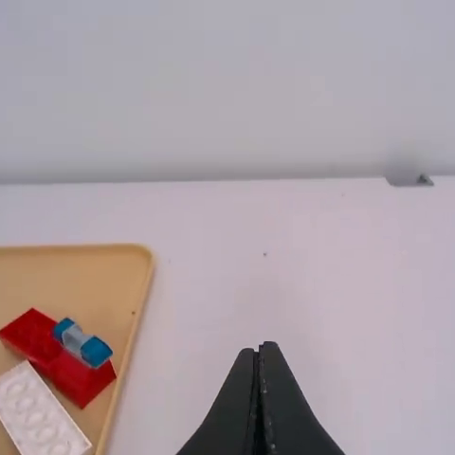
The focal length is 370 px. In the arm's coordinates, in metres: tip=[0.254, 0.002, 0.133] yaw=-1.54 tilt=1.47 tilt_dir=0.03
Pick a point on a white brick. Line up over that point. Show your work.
White brick: pixel (37, 409)
Going straight down, the gripper lands: below the image
Offset right in the image ≈ -0.151 m
Offset up in the image ≈ 0.083 m
Image right, in the arm's axes = (cos(yaw), sin(yaw)) = (cos(-1.54), sin(-1.54)) = (0.031, -1.000)
Image up, in the arm's axes = (-sin(yaw), cos(yaw)) = (1.000, 0.031)
Move = offset right × image right + offset up × image up = -0.151 × (0.031, -1.000) + 0.083 × (1.000, 0.031) = (0.078, 0.154) m
Target = tip + move = (0.254, 0.002) + (0.078, 0.154) = (0.332, 0.156) m
Length of the move = √(0.078² + 0.154²) = 0.173 m
Already lined up (within 0.02 m)? 0.173 ≥ 0.02, so no
